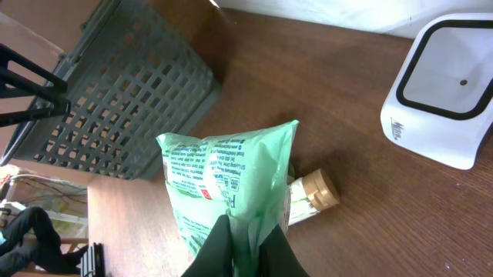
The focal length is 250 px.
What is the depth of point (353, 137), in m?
0.343
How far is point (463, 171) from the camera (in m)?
0.251
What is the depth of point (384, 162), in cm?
30.3
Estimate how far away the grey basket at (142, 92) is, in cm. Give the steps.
Actual size ≈ 35.3 cm
Edges: (78, 169), (173, 29)
Apparent size = √((173 - 78)² + (169 - 29)²) = 169 px
Depth = focal length × actual size / apparent size = 250 × 35.3 / 169 = 52.2 cm
